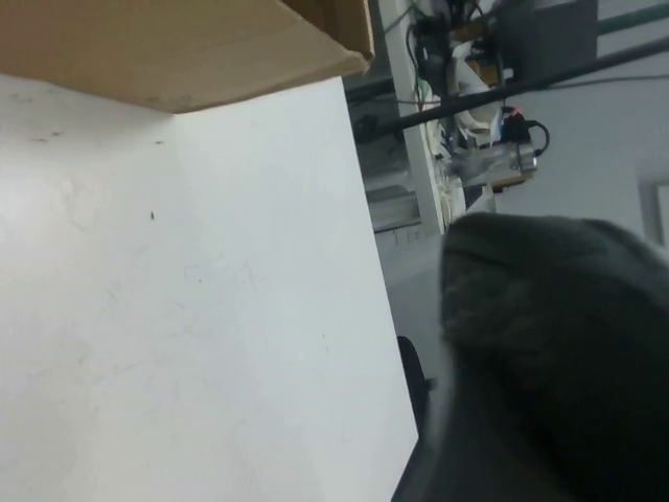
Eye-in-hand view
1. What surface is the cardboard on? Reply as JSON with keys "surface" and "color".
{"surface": "tabletop", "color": "white"}
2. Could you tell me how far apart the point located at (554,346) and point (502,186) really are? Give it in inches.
104.4 inches.
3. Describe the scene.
A scuffed white tabletop fills much of the view, with part of a brown cardboard box at the top. A blurry dark object is close to the camera at the lower right. Behind the table is a cluttered area with assorted items and cables.
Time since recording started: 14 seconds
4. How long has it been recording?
It has been recording for 14 seconds.
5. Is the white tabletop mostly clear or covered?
Mostly clear
